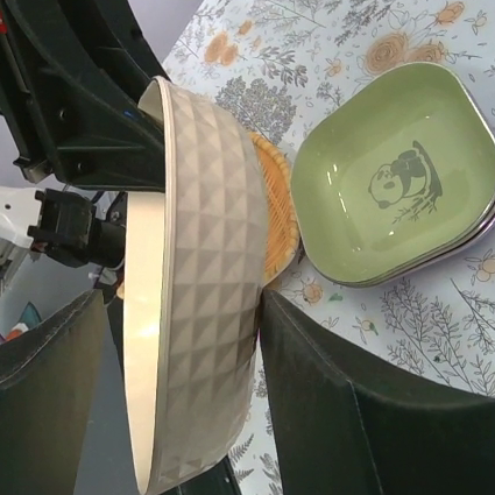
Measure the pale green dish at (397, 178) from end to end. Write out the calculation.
Real span: about 14.3 cm
Endpoints: (300, 231), (485, 122)
Apparent span = sqrt((485 - 300)^2 + (231 - 122)^2) = 215 px
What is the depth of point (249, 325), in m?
0.135
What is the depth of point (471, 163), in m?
0.297
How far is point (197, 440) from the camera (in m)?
0.134
